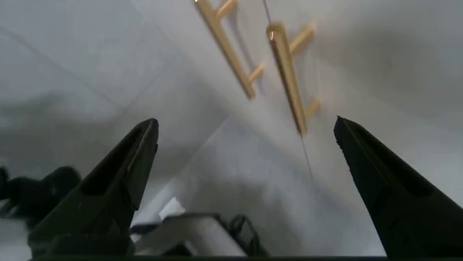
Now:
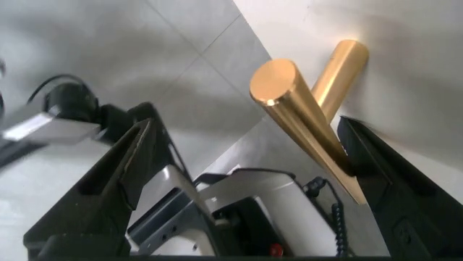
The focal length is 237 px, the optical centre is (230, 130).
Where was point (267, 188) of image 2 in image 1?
[196, 232]
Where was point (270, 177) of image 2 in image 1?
[198, 219]
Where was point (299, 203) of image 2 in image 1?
[224, 240]
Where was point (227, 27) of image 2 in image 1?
[143, 87]
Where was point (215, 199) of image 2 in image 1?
[147, 251]
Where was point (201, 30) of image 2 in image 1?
[118, 92]
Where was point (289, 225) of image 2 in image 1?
out of view
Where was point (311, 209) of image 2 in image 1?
[235, 243]
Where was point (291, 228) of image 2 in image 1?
out of view
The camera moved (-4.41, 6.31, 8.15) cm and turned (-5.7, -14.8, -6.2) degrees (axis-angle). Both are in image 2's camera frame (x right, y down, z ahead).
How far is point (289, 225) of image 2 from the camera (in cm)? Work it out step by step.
Same point in image 1: out of view, so can't triangulate
Depth by eye ≈ 54.8 cm
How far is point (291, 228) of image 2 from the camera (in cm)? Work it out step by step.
Same point in image 1: out of view, so can't triangulate
Depth by eye ≈ 54.6 cm
